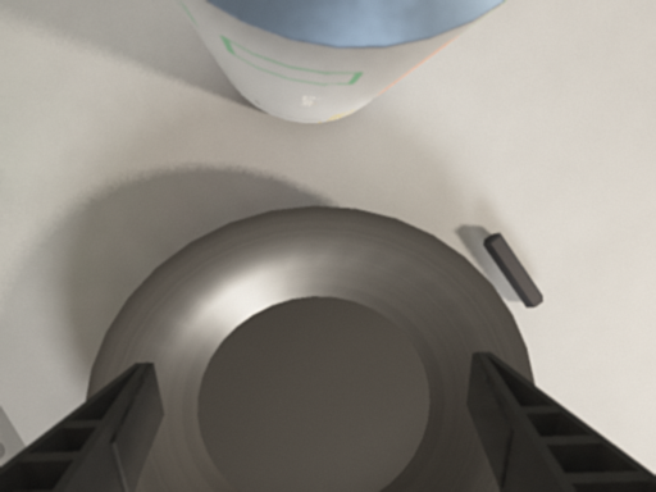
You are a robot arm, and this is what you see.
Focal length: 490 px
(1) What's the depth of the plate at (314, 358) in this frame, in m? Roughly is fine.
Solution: 0.19
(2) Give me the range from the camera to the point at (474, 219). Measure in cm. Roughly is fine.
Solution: 19
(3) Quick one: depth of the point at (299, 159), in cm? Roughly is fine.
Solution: 18
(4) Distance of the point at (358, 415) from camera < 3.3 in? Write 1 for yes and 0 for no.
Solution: 0
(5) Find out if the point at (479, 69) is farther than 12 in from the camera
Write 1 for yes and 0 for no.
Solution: 0
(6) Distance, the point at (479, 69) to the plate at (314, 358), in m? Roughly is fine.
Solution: 0.12
